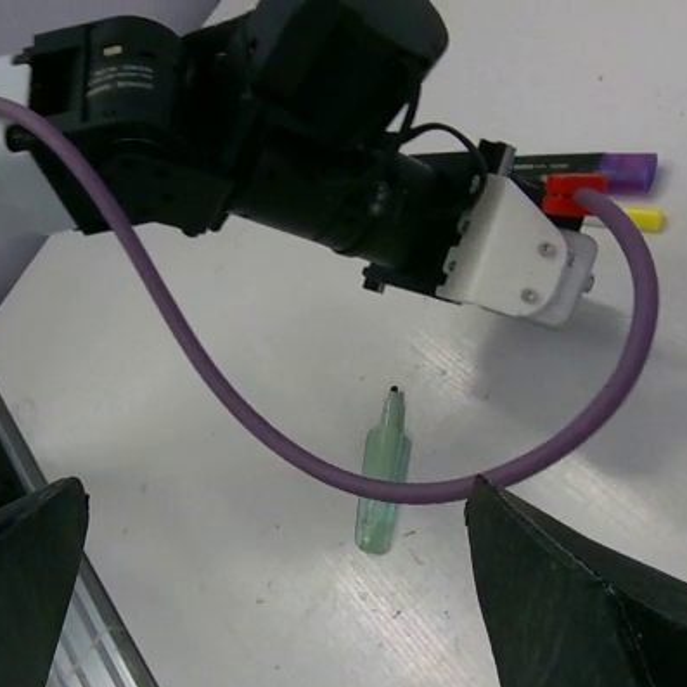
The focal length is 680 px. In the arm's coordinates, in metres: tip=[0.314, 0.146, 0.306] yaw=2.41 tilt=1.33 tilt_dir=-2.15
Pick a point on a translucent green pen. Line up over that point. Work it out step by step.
Translucent green pen: at (385, 445)
Going straight down, the gripper lands at: (575, 624)
Error right in the picture ≈ -0.104 m
Error up in the picture ≈ 0.122 m
Picture right, in the arm's axes = (cos(yaw), sin(yaw)) = (cos(2.41), sin(2.41)) = (-0.744, 0.668)
Picture up, in the arm's axes = (-sin(yaw), cos(yaw)) = (-0.668, -0.744)
Move = error right · picture right + error up · picture up = -0.104 · (-0.744, 0.668) + 0.122 · (-0.668, -0.744) = (-0.004, -0.160) m
Target = tip + move = (0.314, 0.146) + (-0.004, -0.160) = (0.310, -0.014) m
Length of the move = √((-0.004)² + (-0.160)²) = 0.160 m
Already lined up (within 0.02 m)? 0.160 ≥ 0.02, so no
